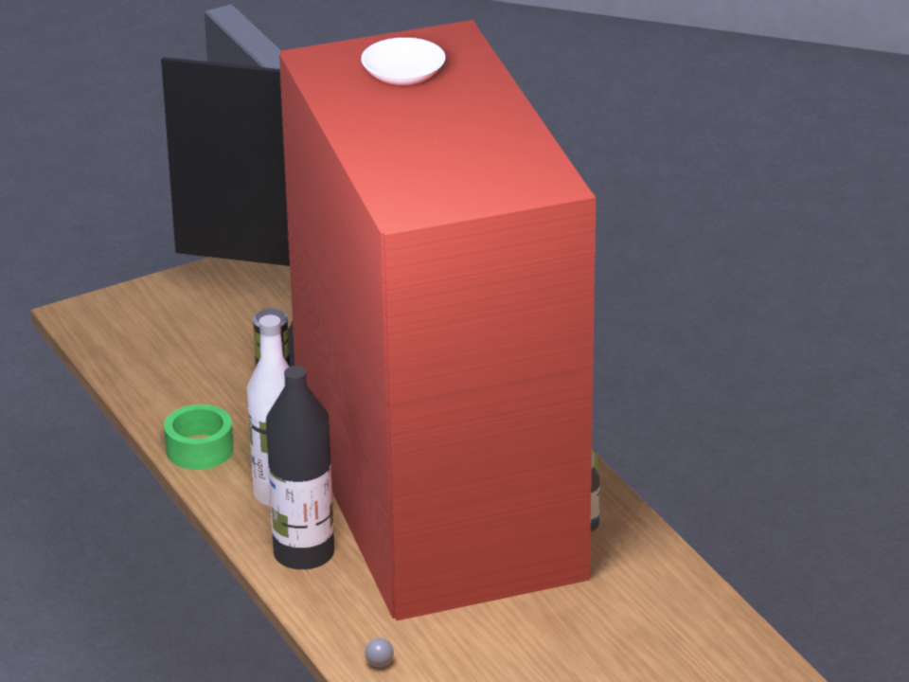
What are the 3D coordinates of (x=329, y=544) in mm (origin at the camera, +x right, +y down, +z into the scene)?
(-177, 289, 4334)

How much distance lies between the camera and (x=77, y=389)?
622.9 centimetres

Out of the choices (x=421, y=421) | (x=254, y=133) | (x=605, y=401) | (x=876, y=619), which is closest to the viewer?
(x=421, y=421)

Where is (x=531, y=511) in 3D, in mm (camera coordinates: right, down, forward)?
(106, 236, 4201)

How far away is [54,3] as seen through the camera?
25.062ft

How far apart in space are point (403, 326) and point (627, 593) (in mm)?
576

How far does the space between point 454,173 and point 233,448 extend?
0.761 meters

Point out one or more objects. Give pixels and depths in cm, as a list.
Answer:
- bottle [300, 475]: 423.7 cm

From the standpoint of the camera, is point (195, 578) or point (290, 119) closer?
point (290, 119)

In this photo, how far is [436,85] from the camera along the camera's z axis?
13.784 ft

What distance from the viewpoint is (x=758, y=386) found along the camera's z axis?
620.8cm

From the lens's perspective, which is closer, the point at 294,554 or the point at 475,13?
the point at 294,554

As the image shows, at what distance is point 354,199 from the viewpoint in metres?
3.994

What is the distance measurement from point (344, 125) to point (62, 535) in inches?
75.99

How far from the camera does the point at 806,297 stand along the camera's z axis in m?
6.481

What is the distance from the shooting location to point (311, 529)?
14.086 ft

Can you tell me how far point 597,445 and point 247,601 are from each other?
0.823 m

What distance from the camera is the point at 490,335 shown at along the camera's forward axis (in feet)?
13.178
